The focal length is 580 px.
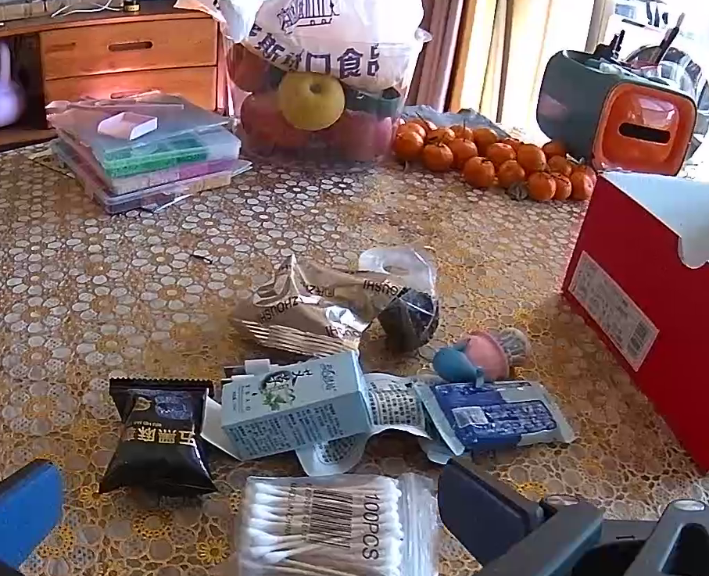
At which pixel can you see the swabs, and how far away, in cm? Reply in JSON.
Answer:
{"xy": [330, 539], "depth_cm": 23.2}

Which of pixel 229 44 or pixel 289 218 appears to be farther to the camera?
pixel 229 44

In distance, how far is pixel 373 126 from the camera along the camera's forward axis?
1.966 feet

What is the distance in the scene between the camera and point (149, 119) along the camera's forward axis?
51.0 cm

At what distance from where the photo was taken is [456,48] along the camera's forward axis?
1560mm

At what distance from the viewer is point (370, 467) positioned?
297mm

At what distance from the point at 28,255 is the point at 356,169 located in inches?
13.49

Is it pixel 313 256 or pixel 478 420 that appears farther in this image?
pixel 313 256

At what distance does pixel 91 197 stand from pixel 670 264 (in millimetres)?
479

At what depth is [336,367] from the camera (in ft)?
0.93

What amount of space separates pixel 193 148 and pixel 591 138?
1.551 ft

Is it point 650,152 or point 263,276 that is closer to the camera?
point 263,276

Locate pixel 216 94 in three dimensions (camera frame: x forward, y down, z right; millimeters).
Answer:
(1614, -572, -385)

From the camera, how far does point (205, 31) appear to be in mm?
1509

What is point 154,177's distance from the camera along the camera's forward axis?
487 mm

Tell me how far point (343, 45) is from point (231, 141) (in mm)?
138

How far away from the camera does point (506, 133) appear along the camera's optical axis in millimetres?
819

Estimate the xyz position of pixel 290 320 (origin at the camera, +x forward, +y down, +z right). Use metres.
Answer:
(0.333, 0.019, -0.037)
